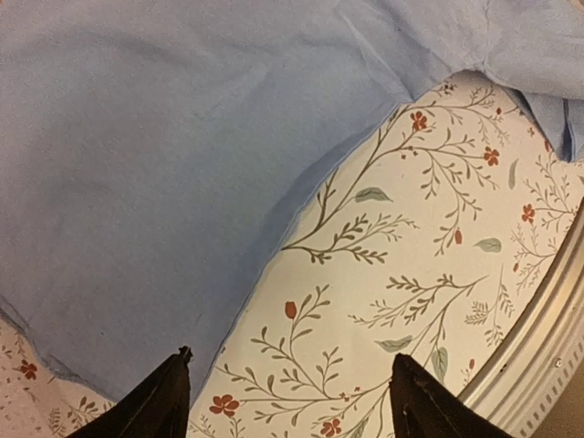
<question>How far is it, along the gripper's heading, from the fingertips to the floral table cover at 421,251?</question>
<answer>11.0 cm</answer>
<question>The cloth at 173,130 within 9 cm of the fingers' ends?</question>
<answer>no</answer>
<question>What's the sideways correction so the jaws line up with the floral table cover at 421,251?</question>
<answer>9.1 cm to the right</answer>
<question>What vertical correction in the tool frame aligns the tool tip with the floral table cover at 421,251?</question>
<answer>2.3 cm down</answer>
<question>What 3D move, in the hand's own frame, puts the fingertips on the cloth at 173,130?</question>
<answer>7.8 cm to the left / 5.5 cm up / 13.7 cm forward</answer>
